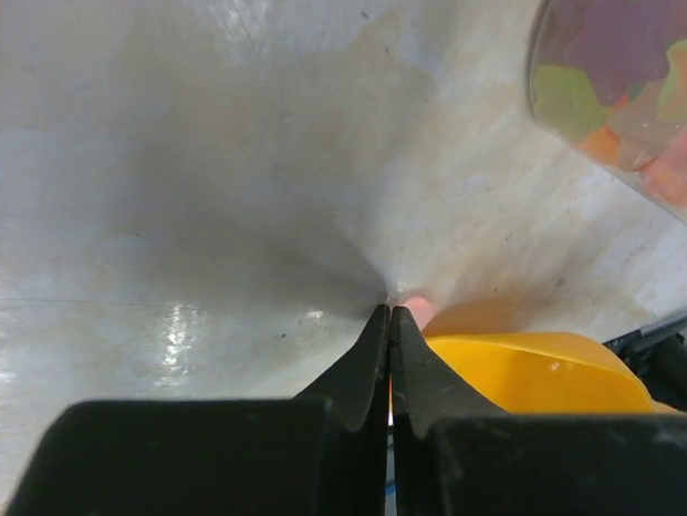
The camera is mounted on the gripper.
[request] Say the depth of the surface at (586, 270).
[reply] 22.2 cm
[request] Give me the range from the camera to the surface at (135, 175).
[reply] 8.2 cm
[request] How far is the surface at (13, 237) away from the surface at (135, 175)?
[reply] 2.0 cm
